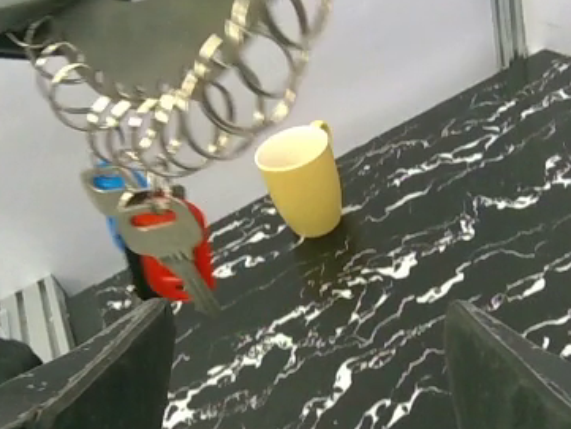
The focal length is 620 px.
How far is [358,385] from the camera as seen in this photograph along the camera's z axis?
20.28 inches

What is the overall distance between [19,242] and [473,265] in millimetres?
536

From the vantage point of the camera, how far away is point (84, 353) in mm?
108

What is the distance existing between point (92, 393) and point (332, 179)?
1.890 feet

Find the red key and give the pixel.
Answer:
[177,254]

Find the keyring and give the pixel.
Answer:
(217,38)

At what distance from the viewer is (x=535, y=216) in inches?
24.13

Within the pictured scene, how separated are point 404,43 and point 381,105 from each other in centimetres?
9.0

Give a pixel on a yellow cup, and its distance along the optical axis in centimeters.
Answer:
[301,176], 63.2 centimeters

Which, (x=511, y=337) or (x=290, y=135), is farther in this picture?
(x=290, y=135)

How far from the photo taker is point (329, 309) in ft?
1.958

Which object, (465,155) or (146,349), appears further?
(465,155)

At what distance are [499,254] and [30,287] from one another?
56.7 cm

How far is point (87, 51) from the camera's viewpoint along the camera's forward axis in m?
0.178

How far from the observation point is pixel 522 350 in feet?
0.346

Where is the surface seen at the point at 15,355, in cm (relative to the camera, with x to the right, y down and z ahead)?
(-20.7, 10.8, 47.9)

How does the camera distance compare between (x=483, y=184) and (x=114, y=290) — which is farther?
(x=114, y=290)

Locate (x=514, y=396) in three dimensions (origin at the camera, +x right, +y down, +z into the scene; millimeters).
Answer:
(35, 28, 93)

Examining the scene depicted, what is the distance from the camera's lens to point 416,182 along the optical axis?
28.20 inches

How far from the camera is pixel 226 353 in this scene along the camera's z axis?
59.3 centimetres
